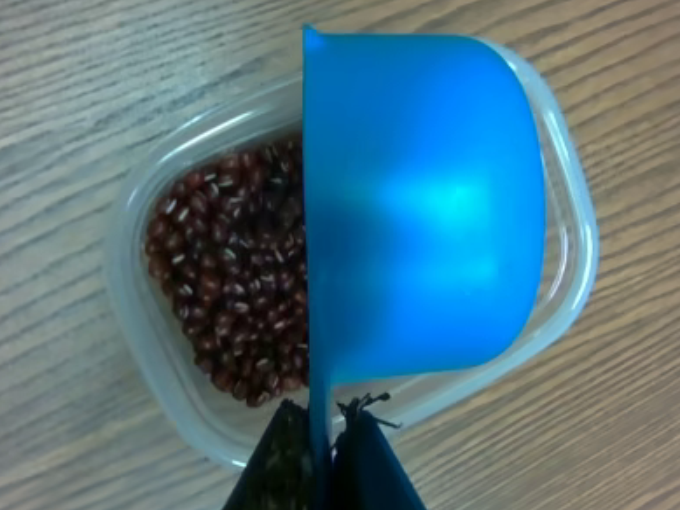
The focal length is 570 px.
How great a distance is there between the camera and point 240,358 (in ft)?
0.67

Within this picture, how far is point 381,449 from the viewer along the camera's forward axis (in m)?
0.08

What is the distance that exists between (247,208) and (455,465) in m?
0.17

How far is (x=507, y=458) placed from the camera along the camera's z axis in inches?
11.34

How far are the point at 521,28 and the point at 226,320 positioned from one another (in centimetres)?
19.3

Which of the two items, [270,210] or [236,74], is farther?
[236,74]

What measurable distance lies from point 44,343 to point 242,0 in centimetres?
16.1

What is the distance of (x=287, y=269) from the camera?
203 mm

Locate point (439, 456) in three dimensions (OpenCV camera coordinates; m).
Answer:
(0.048, 0.097, 0.278)

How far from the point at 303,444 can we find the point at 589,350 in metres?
0.26

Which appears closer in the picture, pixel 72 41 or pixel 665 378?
pixel 72 41

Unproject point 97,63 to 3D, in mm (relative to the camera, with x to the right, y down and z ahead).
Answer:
(-96, -76, 220)

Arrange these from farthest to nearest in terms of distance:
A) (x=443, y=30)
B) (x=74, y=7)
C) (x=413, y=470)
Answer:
1. (x=413, y=470)
2. (x=443, y=30)
3. (x=74, y=7)

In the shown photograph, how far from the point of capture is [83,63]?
219 mm

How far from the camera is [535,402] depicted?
0.947 ft

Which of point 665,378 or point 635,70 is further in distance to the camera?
point 665,378

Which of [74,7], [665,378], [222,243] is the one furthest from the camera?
[665,378]

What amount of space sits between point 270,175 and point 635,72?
0.674ft

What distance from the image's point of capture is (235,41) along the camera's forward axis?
0.763ft

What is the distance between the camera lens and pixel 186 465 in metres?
0.25

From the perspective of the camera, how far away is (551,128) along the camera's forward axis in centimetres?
19.5

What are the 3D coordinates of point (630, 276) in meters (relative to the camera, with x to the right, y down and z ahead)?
(0.151, 0.011, 0.295)

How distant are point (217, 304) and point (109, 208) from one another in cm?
7.0
